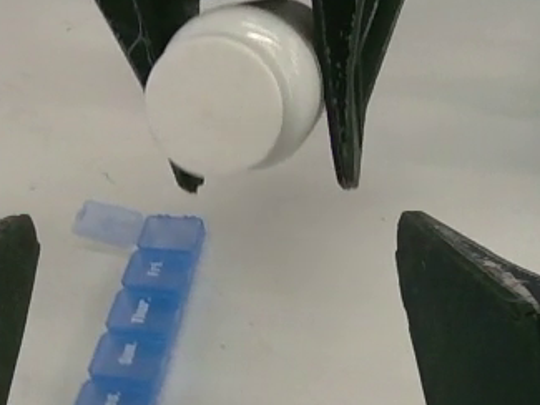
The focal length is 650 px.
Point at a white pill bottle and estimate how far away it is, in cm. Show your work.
Pixel: (235, 85)
Edge pixels: (146, 101), (319, 76)
Apparent span = √((319 - 146)² + (101 - 76)²) = 175 px
Actual span ≈ 4.9 cm
Distance from the camera = focal length × actual span / apparent span = 650 × 4.9 / 175 = 18.2 cm
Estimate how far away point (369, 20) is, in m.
0.199
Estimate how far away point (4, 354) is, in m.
0.125
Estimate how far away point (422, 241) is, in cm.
12.9
